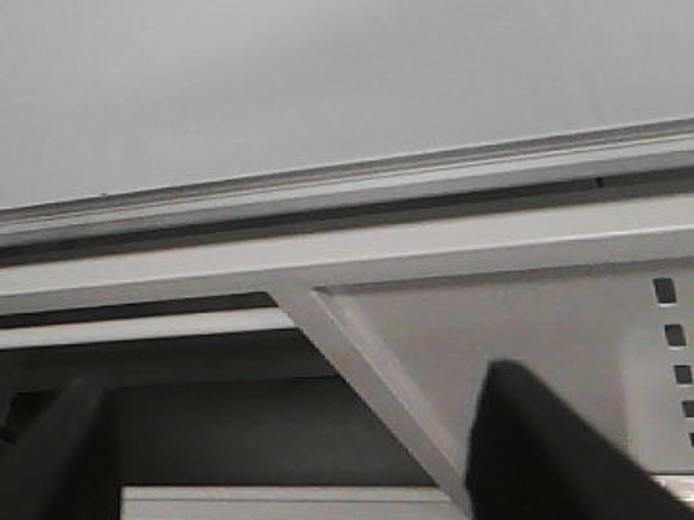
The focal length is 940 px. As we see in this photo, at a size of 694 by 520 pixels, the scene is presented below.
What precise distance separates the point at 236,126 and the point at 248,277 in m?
0.096

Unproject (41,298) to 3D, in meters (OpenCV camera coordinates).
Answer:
(-0.133, 0.017, 0.410)

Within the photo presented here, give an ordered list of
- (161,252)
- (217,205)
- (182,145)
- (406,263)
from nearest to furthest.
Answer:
1. (182,145)
2. (217,205)
3. (406,263)
4. (161,252)

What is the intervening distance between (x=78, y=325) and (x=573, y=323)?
23.1 centimetres

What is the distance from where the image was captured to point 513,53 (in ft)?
0.854

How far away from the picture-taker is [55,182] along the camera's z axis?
1.097ft

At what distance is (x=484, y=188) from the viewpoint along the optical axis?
30.6 cm

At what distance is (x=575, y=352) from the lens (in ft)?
1.438

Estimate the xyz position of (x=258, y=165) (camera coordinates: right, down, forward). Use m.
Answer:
(-0.030, -0.032, 0.314)

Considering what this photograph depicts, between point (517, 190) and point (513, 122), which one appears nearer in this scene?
point (513, 122)

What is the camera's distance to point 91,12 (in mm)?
257

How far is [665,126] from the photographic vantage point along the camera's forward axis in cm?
27.9

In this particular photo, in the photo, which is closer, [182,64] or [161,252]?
[182,64]

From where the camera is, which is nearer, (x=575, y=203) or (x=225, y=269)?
(x=575, y=203)

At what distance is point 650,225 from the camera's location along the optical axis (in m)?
0.326

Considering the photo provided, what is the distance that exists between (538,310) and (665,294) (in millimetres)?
50

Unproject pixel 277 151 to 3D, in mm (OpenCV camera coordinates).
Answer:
(-23, -35, 307)

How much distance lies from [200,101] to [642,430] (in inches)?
12.95

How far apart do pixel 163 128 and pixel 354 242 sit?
0.094 m

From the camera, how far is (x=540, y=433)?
0.096 metres

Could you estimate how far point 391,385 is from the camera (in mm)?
471

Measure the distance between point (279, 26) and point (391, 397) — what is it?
0.263m

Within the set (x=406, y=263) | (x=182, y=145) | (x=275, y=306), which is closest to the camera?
(x=182, y=145)
